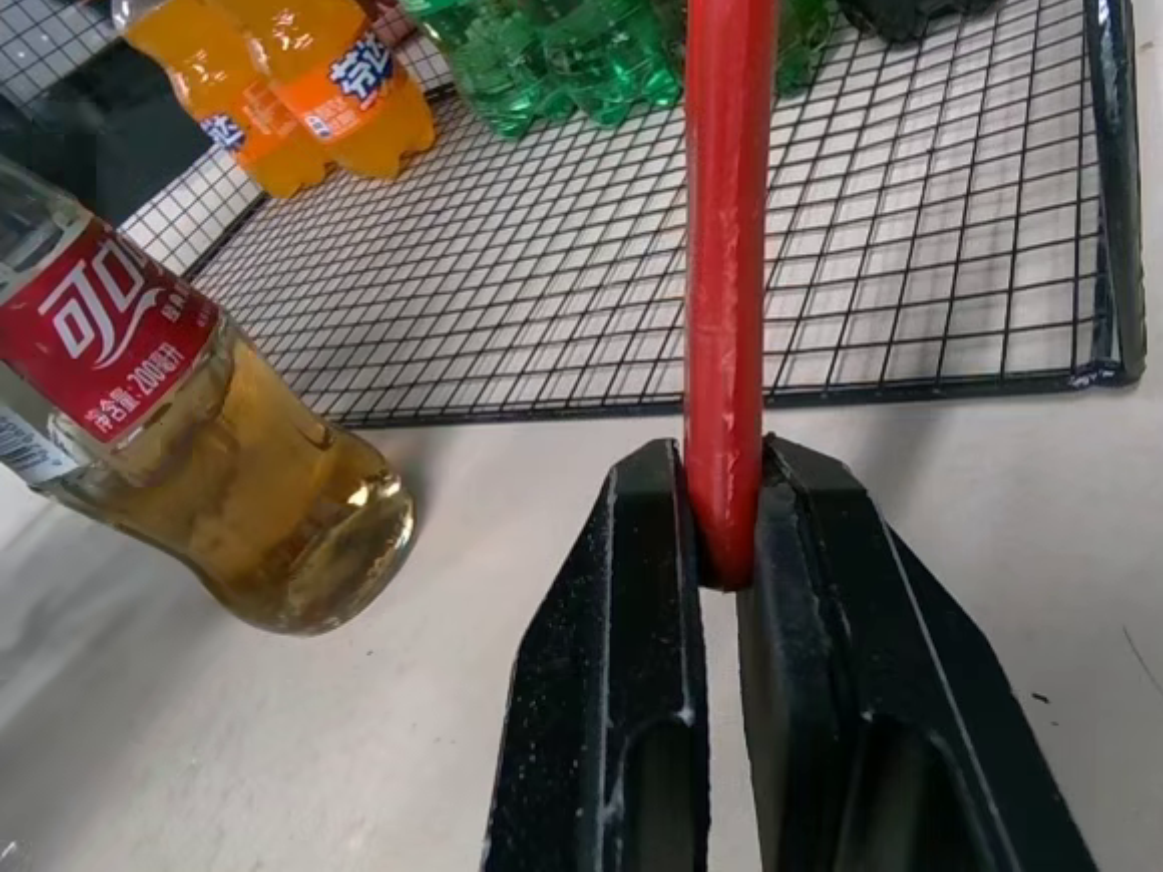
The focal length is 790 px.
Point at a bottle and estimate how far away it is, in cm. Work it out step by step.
Position in the image: (203, 454)
Edges: (87, 515), (232, 320)
Span in the image = √((232 − 87)² + (515 − 320)²) = 243 px
True span ≈ 5.4 cm
Depth = focal length × true span ÷ span in the image = 790 × 5.4 ÷ 243 = 17.6 cm
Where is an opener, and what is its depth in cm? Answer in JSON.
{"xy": [732, 211], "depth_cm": 7.7}
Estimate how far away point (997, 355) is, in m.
0.169
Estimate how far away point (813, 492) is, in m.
0.080
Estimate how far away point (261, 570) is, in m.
0.194
